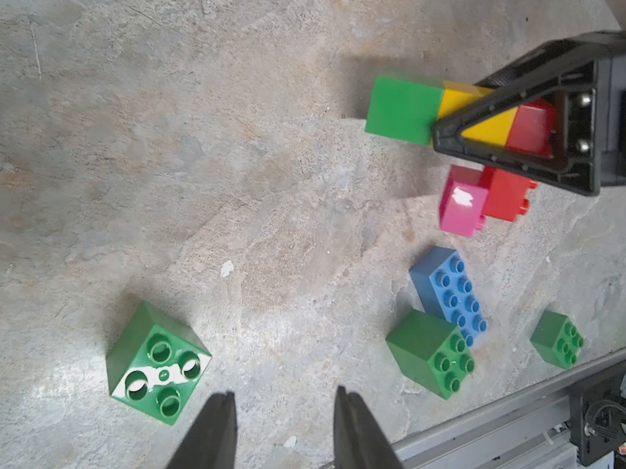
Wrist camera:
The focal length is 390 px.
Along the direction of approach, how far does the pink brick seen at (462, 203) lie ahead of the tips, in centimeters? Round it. Still 14 cm.
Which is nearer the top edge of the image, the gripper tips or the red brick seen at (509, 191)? The red brick seen at (509, 191) is nearer the top of the image than the gripper tips.
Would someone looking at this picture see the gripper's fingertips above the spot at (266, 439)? Yep.
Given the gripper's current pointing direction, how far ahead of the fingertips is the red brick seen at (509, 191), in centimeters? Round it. Around 13 cm to go.
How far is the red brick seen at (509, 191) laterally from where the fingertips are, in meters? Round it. 0.13 m to the right, more or less.
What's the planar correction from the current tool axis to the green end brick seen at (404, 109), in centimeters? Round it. It's 7 cm to the right and 2 cm up in the gripper's frame.
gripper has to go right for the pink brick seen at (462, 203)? Yep
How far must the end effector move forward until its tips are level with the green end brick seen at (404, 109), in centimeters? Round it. Roughly 16 cm ahead of the tips.
